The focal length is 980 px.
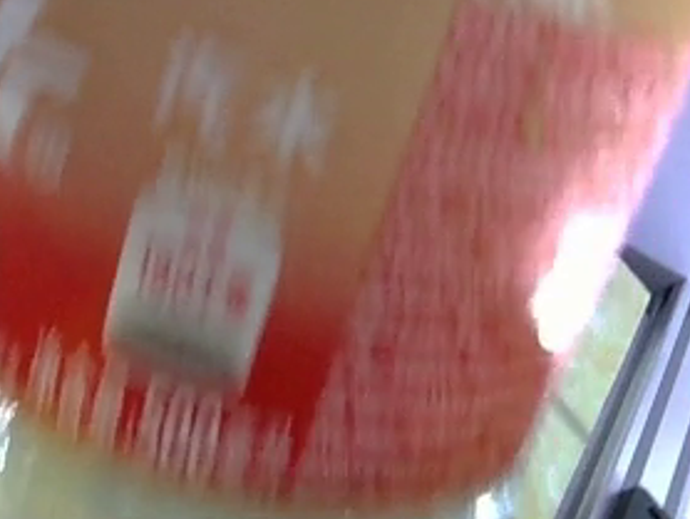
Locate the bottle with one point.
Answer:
(286, 234)

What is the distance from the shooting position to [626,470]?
1.925 feet

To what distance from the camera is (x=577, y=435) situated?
57.5 cm

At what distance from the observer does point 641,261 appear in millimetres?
740

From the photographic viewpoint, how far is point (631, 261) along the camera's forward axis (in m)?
0.732

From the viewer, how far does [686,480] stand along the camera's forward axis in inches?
24.52
